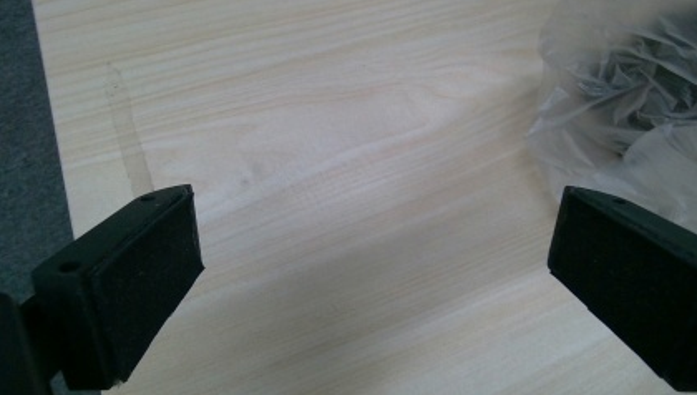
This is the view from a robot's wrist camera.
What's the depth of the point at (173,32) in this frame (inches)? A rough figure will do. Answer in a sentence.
The point at (173,32) is at a depth of 8 in.
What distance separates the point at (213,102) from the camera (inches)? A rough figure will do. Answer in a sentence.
The point at (213,102) lies at roughly 7 in from the camera.
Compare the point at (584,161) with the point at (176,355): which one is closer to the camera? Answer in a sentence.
In this photo, of the point at (584,161) and the point at (176,355), the one closer to the camera is the point at (176,355).
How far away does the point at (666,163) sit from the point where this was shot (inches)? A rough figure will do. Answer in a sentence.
Seen from the camera, the point at (666,163) lies at a depth of 7 in.
